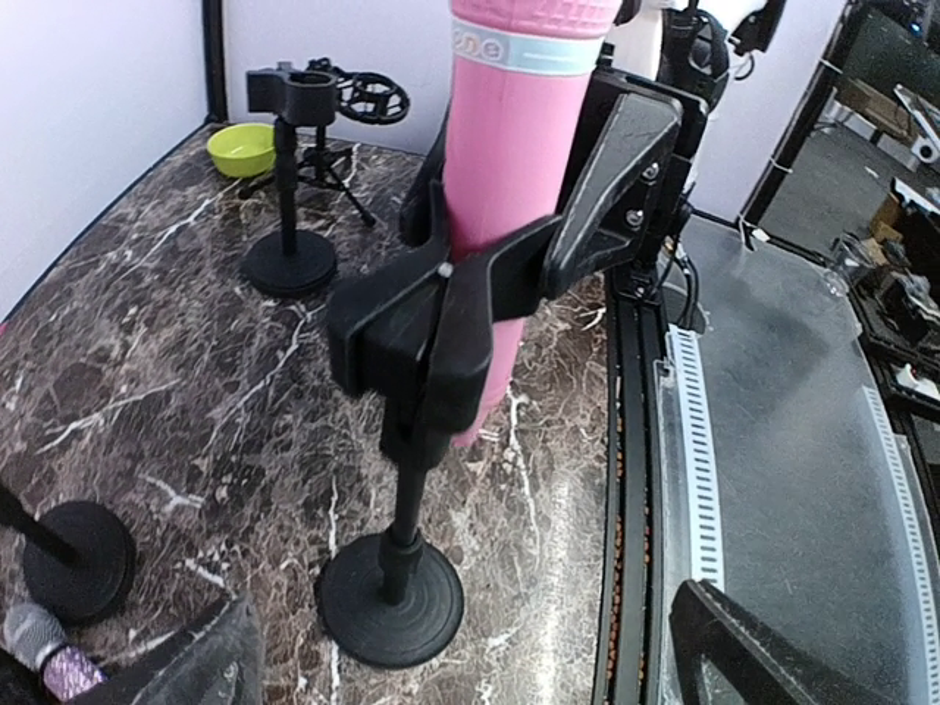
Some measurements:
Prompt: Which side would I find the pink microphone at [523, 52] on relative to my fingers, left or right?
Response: right

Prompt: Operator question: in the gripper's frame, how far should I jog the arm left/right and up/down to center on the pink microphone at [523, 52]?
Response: right by 0.5 inches and up by 4.3 inches

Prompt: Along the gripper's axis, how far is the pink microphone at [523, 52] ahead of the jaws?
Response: 2.1 inches

